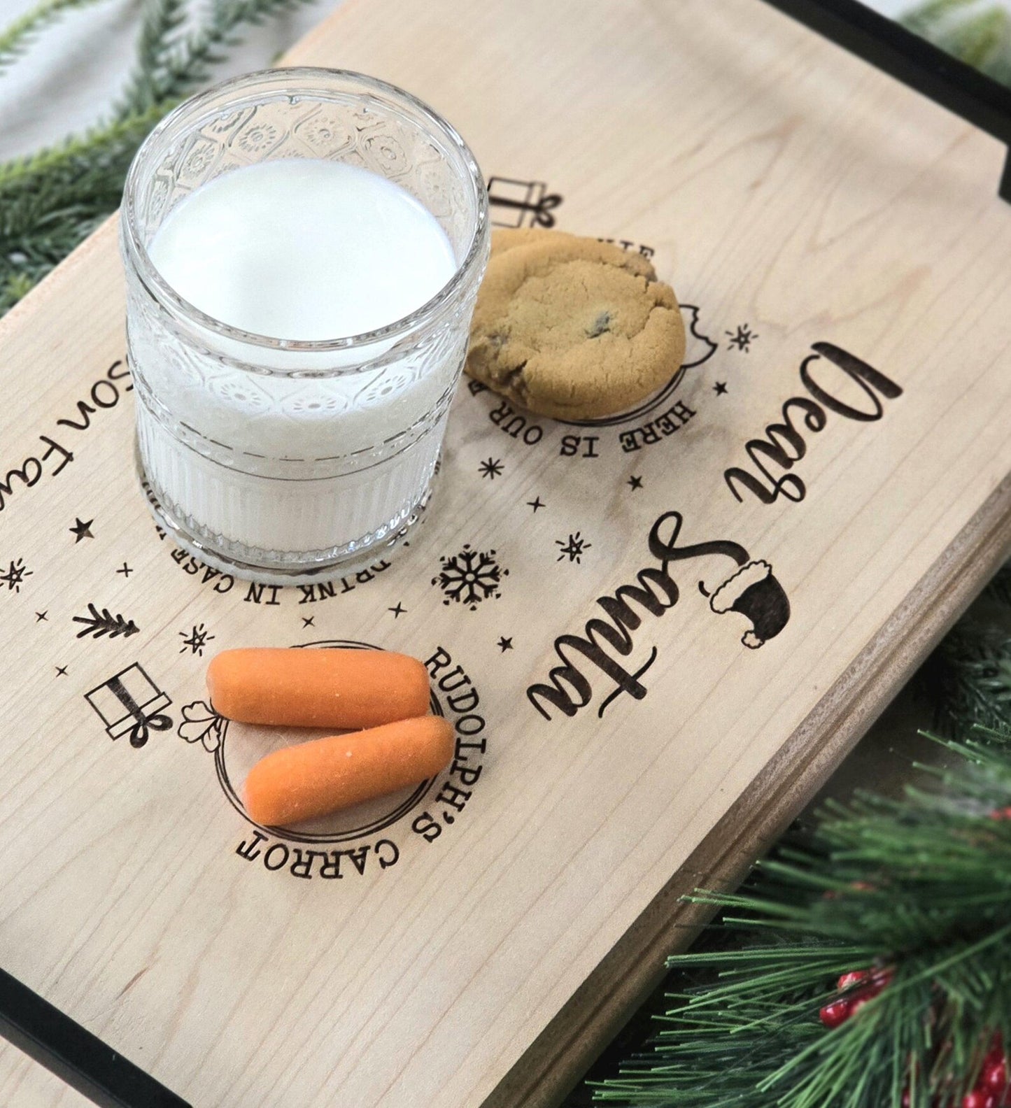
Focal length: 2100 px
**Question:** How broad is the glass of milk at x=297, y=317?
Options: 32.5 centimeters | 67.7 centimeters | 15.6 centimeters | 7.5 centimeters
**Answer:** 7.5 centimeters

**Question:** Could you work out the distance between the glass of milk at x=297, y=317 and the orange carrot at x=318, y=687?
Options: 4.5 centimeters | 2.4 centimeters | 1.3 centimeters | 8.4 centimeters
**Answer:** 8.4 centimeters

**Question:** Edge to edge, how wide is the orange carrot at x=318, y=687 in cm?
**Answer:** 1.7 centimeters

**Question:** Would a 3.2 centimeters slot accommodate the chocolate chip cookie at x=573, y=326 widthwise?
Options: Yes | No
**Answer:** No

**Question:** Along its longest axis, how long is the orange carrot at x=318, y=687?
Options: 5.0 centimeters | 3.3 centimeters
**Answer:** 5.0 centimeters

